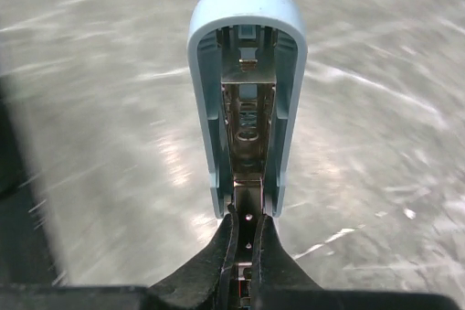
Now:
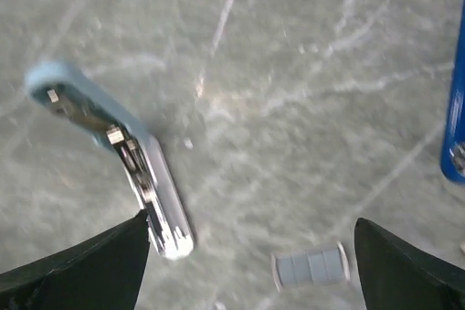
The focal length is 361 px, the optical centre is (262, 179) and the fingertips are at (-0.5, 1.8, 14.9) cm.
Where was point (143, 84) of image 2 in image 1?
[408, 127]
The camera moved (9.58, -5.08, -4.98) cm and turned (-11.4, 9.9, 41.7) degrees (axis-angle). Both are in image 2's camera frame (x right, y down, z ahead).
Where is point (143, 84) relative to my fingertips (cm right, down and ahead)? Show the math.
Same point in image 1: (408, 127)
Lens distortion: small
Without the rotation = (408, 127) rotated by (11.4, -9.9, -41.7) degrees = (254, -7)
Shift in x = 254 - 143 = 111 px
Pixels from centre = 254 - 262 = -8 px
Depth = (focal length · move right - pixels from centre · move ahead) / shift = (361 · 9.58 - (-8) · (-4.98)) / 111 = (3458.38 - 39.84) / 111 = 3418.54 / 111 = 30.8 cm
Right of the camera = (x - centre x) · depth / focal length = (143 - 262) · 30.8 / 361 = -10.2 cm
Down from the camera = (y - centre y) · depth / focal length = (84 - 179) · 30.8 / 361 = -8.1 cm
Offset = (right, down, depth) - fingertips = (-10.2, -8.1, 30.8) - (-0.5, 1.8, 14.9) = (-9.7, -9.9, 15.9) cm
Between the fingers? no
